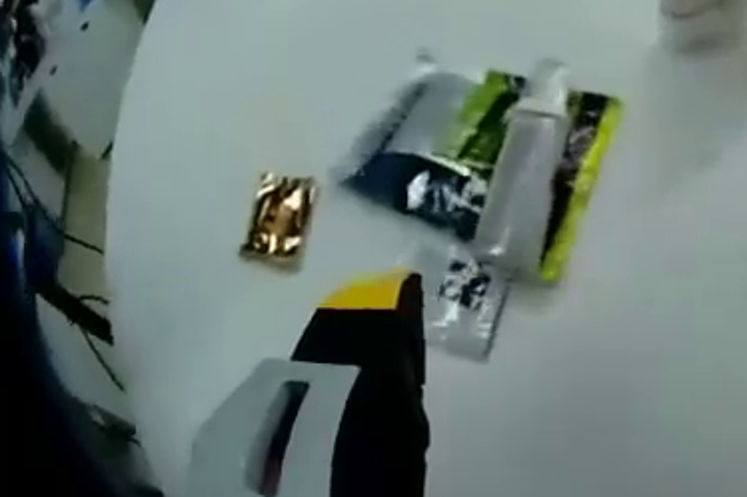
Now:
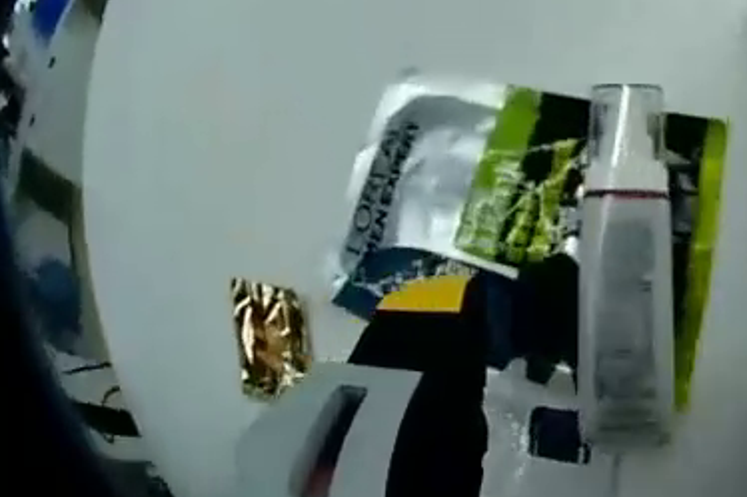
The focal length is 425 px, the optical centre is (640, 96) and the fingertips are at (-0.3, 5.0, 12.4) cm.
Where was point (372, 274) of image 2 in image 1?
[375, 167]
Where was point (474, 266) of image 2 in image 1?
[440, 165]
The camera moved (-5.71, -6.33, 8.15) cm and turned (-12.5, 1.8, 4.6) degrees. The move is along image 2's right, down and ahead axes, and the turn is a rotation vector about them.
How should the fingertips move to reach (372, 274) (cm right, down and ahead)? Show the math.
In image 1: (375, 167)
Lens distortion: too large to triangulate
Depth by eye ≈ 13.7 cm
Right of the camera ≈ -11.0 cm
Down from the camera ≈ 7.3 cm
From the fingertips = (right, down, depth) − fingertips = (-11.0, 7.3, 13.7) − (-0.3, 5.0, 12.4) = (-10.7, 2.3, 1.3) cm
Between the fingers? no
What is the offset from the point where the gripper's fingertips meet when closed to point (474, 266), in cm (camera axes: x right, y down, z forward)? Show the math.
In image 1: (440, 165)
Lens distortion: large, but it has little effect on this depth
With the camera's turn undone = (440, 165) rotated by (12.5, -1.8, -4.6) degrees = (429, 88)
Disparity in y = 88 − 266 = -178 px
Pixels from centre = 88 − 96 = -8 px
Depth = (focal length × move down − pixels from centre × move ahead) / disparity = (425 × (-6.33) − (-8) × 8.15) / (-178) = (-2690.25 − (-65.2)) / (-178) = -2625.05 / (-178) = 14.7 cm
Right of the camera ≈ -6.5 cm
Down from the camera ≈ 6.6 cm
From the fingertips = (right, down, depth) − fingertips = (-6.5, 6.6, 14.7) − (-0.3, 5.0, 12.4) = (-6.2, 1.6, 2.3) cm
Between the fingers? no
